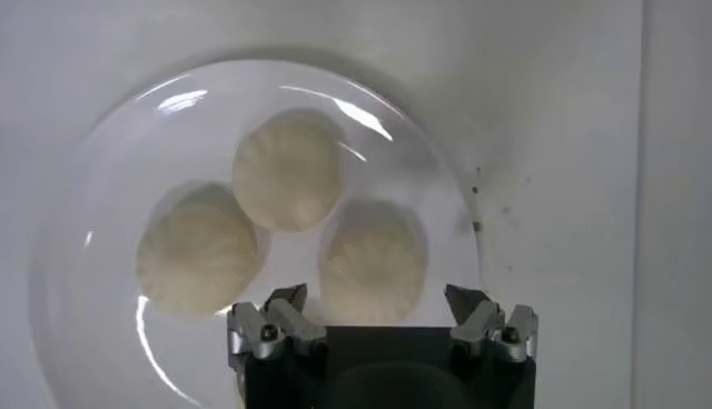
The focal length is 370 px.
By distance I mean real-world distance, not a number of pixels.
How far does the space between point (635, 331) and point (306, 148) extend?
1.012 ft

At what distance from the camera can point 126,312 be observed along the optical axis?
257 mm

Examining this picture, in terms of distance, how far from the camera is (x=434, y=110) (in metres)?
0.284

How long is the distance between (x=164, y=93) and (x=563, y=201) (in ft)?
1.017

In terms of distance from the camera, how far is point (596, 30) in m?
0.298

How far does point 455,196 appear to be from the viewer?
26.9cm

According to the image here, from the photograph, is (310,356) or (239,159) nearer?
(310,356)

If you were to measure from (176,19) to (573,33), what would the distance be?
31.1cm

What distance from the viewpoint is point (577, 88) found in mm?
296

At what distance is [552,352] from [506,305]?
57 millimetres

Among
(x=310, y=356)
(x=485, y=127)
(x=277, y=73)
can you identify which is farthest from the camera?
(x=485, y=127)

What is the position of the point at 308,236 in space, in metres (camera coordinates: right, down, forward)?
(-0.038, 0.022, 0.270)

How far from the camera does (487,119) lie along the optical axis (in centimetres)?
28.8

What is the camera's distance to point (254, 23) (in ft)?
0.888

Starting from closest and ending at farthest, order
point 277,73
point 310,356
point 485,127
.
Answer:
point 310,356
point 277,73
point 485,127

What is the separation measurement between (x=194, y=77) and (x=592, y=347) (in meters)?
0.368

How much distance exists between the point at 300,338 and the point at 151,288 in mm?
160

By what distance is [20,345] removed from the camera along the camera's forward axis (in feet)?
0.832

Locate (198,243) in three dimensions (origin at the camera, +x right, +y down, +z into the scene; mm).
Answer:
(-113, 26, 255)

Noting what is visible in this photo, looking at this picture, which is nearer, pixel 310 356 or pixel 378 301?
pixel 310 356

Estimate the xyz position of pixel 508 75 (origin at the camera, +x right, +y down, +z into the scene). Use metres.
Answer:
(0.119, -0.105, 0.290)

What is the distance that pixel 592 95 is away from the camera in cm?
29.7
